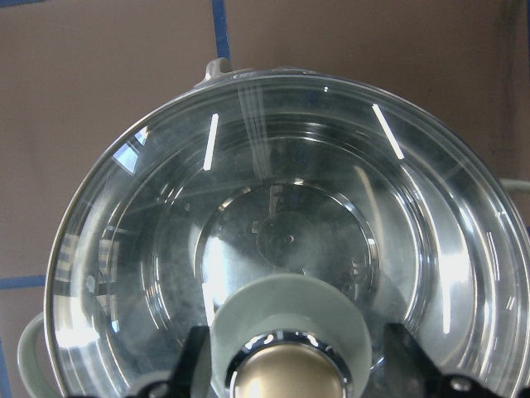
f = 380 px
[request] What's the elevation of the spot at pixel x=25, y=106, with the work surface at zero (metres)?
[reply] 0.000 m
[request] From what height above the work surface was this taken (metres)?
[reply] 0.314 m
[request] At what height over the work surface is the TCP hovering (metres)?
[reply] 0.161 m
